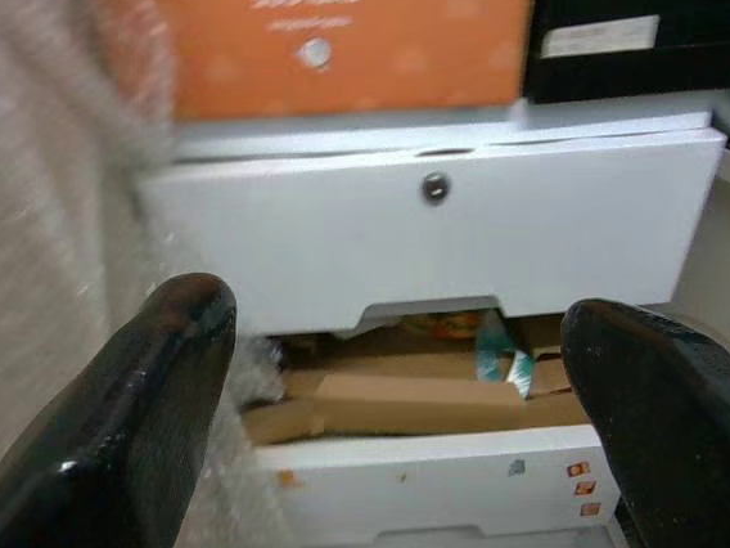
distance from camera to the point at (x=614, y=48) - 339 millimetres.
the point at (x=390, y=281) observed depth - 417 millimetres.
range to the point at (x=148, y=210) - 364 millimetres.
